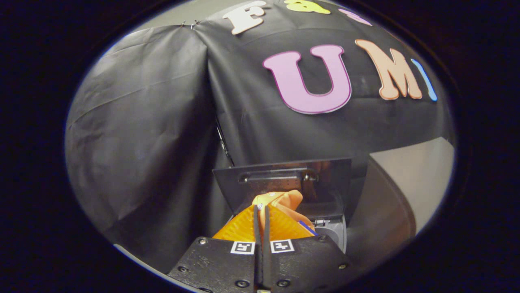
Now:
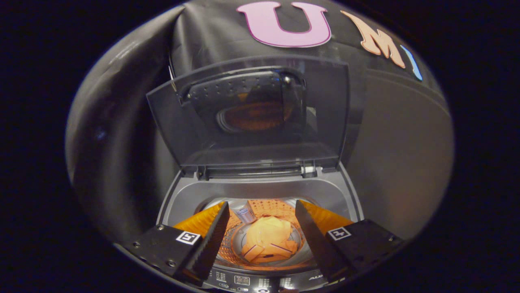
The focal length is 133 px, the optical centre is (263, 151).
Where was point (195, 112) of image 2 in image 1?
[250, 187]
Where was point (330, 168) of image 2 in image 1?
[336, 220]
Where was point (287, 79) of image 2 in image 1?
[306, 176]
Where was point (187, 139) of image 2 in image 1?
[242, 199]
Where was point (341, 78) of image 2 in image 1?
[344, 169]
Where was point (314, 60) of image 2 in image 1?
[328, 160]
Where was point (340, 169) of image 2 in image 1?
[342, 221]
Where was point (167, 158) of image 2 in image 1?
[220, 202]
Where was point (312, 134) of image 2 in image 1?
[322, 202]
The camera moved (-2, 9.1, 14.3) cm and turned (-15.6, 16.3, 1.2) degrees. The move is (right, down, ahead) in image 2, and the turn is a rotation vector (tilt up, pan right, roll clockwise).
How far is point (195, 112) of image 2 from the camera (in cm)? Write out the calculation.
Match in image 1: (250, 187)
Lens distortion: too large to triangulate
Estimated depth ~ 18.8 cm
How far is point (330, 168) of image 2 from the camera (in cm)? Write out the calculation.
Match in image 1: (336, 220)
Lens distortion: too large to triangulate
Estimated depth ~ 24.1 cm
